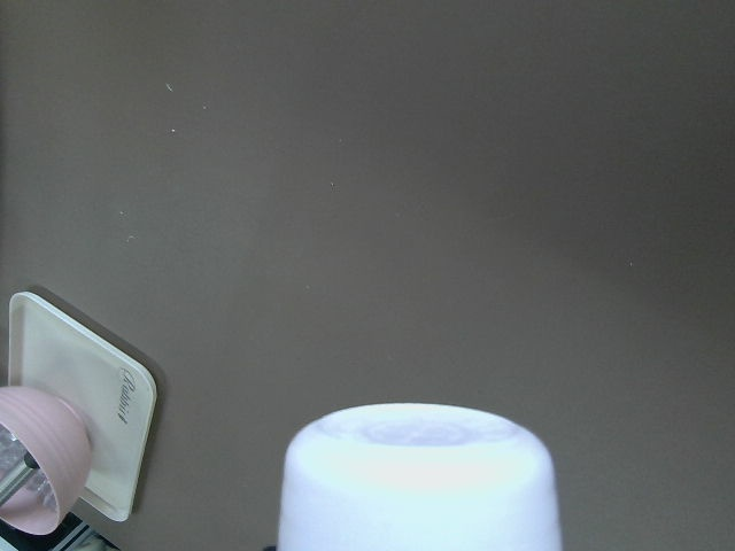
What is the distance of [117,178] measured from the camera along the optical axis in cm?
52.0

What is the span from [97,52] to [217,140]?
137mm

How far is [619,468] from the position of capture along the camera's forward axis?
17.21 inches

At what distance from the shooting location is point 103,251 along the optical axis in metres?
0.568

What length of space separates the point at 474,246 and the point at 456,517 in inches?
13.55

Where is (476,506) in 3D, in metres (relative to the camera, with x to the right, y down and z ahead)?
(0.016, 0.034, 0.079)

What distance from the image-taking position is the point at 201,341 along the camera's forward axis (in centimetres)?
56.5

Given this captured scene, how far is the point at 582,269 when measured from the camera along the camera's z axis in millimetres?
386

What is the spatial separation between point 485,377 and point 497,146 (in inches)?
7.57

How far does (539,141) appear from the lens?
364 millimetres

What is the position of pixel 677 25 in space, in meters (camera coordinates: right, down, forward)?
(0.181, -0.148, 0.310)

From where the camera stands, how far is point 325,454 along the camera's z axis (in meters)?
0.085

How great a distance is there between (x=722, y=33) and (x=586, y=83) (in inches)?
2.98

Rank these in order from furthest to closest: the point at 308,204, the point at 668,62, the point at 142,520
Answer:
the point at 142,520, the point at 308,204, the point at 668,62

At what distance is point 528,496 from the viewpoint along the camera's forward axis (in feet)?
0.274

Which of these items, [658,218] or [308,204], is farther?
[308,204]

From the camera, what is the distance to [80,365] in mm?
657

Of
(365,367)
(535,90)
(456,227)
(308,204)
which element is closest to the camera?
(535,90)

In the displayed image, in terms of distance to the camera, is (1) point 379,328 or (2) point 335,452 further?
(1) point 379,328

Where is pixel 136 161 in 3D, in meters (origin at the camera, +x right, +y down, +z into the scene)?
(-0.219, -0.111, 0.503)

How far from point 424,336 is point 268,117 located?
22.4cm

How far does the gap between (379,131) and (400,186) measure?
4.4 centimetres

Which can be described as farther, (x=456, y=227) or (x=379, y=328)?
(x=379, y=328)
